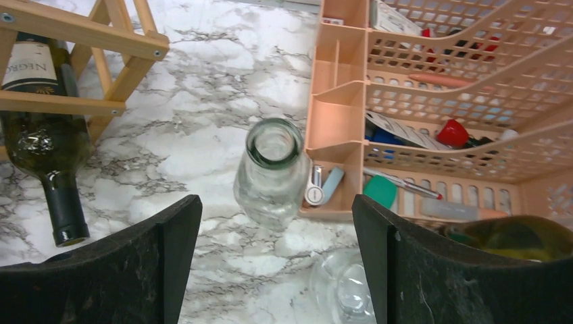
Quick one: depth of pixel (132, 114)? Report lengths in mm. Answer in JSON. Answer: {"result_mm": 424}
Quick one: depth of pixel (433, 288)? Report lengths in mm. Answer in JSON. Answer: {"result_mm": 68}
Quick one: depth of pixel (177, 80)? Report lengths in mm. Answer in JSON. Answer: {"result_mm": 445}
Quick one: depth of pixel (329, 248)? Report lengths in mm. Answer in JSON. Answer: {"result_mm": 391}
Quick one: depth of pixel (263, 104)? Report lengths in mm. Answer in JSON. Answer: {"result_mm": 442}
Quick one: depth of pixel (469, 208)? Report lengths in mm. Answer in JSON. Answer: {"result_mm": 402}
